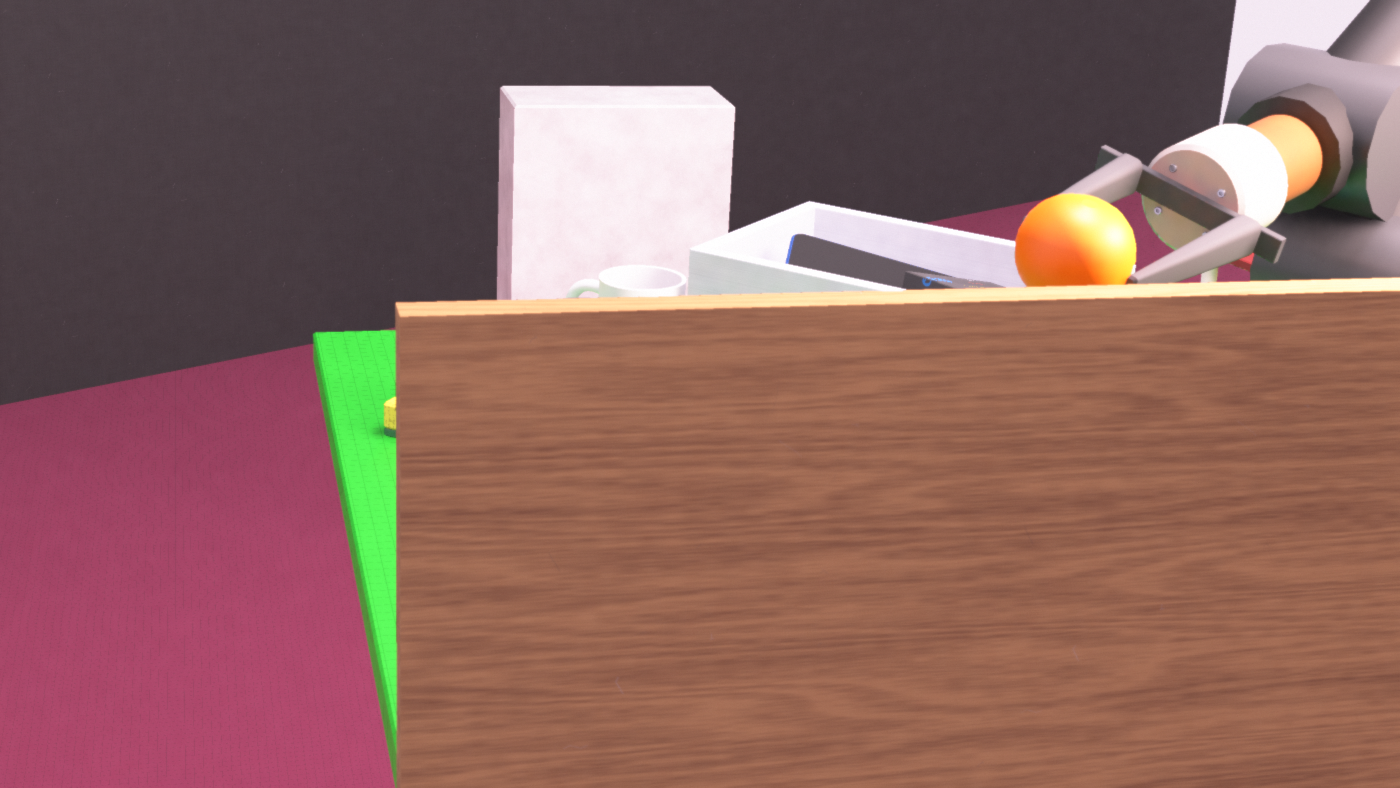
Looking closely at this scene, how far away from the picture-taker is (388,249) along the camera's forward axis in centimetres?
465.9

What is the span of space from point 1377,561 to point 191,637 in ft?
8.12

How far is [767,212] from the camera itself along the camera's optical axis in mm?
5441

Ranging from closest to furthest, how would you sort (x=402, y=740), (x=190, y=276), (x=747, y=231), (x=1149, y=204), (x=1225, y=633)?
(x=402, y=740) < (x=1225, y=633) < (x=1149, y=204) < (x=747, y=231) < (x=190, y=276)

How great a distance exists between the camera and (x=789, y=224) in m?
1.72

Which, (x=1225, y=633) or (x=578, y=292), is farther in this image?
(x=578, y=292)

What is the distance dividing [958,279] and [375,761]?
1.56 m

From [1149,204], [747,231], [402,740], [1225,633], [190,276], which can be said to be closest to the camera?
[402,740]

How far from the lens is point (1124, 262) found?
1.09m

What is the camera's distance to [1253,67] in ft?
4.36

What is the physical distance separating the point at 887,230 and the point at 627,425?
838 millimetres

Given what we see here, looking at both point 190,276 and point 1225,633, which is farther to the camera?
point 190,276

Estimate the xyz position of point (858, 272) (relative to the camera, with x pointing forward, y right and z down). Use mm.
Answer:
(1637, 128, -98)

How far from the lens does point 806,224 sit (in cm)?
174.8

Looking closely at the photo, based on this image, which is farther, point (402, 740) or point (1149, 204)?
point (1149, 204)

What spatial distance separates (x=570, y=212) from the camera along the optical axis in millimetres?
3352

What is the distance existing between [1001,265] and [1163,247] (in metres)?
4.23

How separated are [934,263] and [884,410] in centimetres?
77.4

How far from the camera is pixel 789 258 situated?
5.343 feet

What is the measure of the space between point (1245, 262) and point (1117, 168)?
51.2 cm

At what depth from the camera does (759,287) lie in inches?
62.41

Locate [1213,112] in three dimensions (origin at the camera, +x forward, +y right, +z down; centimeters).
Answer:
(668.4, 170.0, -93.2)

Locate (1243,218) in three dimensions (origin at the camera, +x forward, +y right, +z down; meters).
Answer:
(1.170, 0.315, -0.102)
